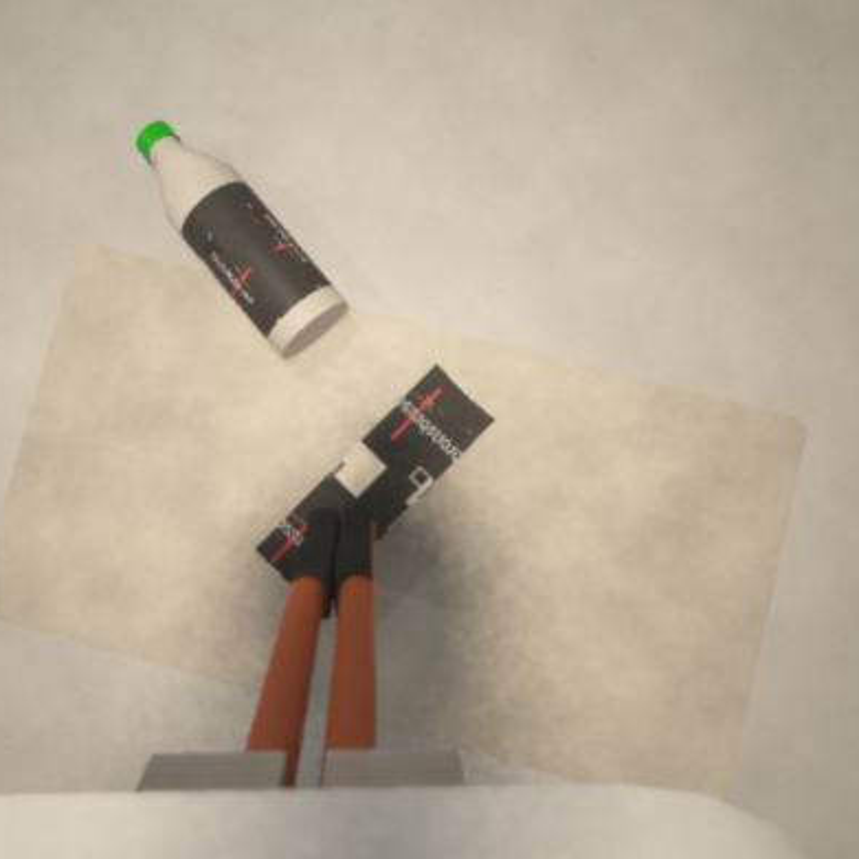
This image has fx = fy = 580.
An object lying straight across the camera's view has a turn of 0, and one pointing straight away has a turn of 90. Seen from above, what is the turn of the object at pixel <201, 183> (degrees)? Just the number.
50

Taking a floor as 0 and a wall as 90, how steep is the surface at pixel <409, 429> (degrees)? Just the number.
0

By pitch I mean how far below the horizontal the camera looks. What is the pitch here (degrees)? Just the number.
86

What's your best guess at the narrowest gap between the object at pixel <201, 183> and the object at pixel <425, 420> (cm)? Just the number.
7.9

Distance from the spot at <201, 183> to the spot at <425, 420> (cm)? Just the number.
22.7

